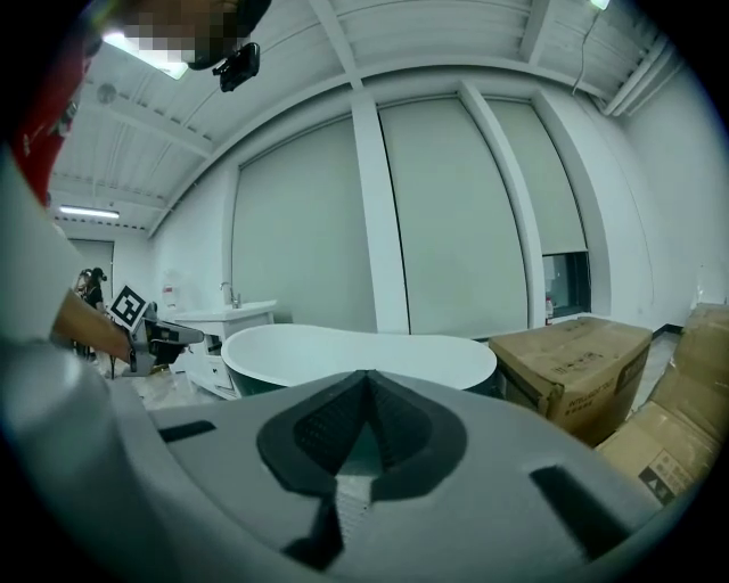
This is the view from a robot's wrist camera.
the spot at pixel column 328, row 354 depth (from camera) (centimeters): 100.4
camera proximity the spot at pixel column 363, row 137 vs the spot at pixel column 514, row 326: spot at pixel column 514, row 326
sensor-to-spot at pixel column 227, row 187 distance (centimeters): 153.7
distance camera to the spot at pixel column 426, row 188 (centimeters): 106.7
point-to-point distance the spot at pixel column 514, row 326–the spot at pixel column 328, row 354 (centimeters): 121.5
